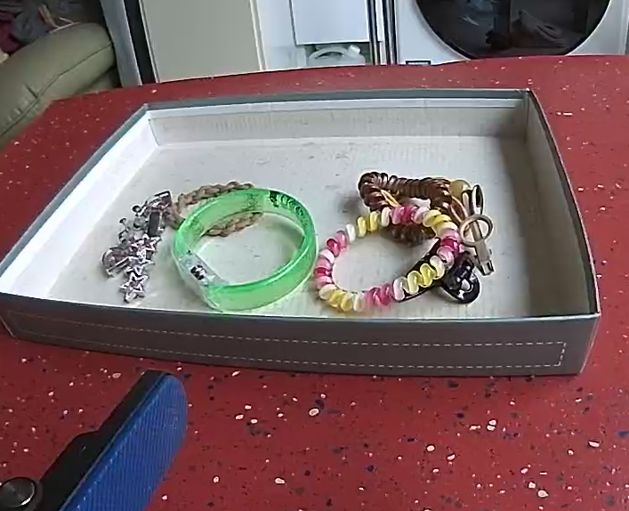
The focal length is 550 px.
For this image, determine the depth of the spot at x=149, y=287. The estimated depth of the spot at x=149, y=287 from the camera is 11.2 in.
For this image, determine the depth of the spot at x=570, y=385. The estimated depth of the spot at x=570, y=385 from the camera is 8.0 in.
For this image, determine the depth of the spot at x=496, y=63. The estimated depth of the spot at x=496, y=63 from the camera is 18.5 in.
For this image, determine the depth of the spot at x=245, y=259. The estimated depth of the spot at x=245, y=259 from the camera is 11.4 in.
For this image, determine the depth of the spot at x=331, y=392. The estimated depth of the spot at x=331, y=392 from the camera is 8.8 in.
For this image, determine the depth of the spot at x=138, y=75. The estimated depth of the spot at x=138, y=75 from the camera is 46.0 in.
